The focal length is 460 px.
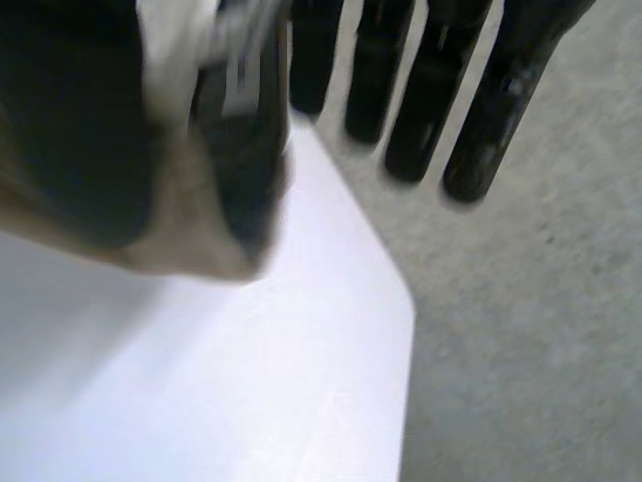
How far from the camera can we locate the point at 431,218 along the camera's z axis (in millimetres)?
660

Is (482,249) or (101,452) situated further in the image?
(482,249)

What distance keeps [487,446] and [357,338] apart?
47.2 cm

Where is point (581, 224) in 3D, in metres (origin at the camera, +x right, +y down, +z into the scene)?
(0.345, -0.022, 0.614)

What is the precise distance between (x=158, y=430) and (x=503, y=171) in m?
0.531

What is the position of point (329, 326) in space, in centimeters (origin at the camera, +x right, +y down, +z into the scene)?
(0.8, 7.9, 43.2)

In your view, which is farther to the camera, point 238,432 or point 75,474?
point 238,432

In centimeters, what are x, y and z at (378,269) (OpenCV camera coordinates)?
(7.8, 3.8, 62.9)

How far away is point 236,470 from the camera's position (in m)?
0.263

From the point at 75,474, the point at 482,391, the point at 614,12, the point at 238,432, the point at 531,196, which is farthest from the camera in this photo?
the point at 482,391

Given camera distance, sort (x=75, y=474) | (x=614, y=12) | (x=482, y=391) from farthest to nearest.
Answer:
(x=482, y=391) → (x=614, y=12) → (x=75, y=474)

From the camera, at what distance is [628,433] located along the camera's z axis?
720 millimetres

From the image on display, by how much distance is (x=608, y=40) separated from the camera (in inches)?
20.60

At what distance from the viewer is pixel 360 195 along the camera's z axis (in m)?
0.670

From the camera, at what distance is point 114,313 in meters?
0.235

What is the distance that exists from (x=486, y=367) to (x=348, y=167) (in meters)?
0.383

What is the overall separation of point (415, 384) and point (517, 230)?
309 millimetres

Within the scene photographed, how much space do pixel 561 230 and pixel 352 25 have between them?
0.388 meters

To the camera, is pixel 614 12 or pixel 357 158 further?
pixel 357 158

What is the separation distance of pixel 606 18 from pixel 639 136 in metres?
0.146

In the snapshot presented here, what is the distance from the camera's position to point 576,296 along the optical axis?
0.654 m

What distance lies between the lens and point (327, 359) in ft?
1.323

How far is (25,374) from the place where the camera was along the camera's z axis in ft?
0.613
